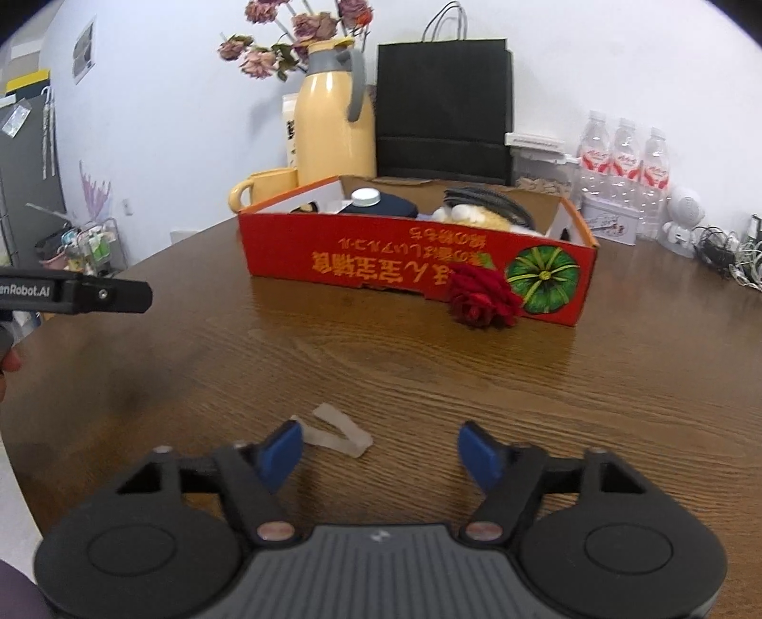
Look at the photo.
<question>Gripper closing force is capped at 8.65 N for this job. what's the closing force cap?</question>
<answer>The closing force cap is 8.65 N.</answer>
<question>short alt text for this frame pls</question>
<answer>Gripper over a cluttered wooden table</answer>
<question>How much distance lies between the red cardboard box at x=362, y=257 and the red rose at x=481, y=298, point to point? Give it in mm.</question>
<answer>113</answer>
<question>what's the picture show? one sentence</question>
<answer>A gripper with blue-tipped fingers faces a brown wooden table with a pale strip on it, and behind that an open red box, a yellow jug, a black bag and some plastic bottles.</answer>
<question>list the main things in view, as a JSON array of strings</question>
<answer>["red cardboard box", "red rose", "translucent strip", "yellow jug", "flowers", "yellow mug", "black paper bag", "plastic bottles", "cables", "wooden table", "gripper"]</answer>
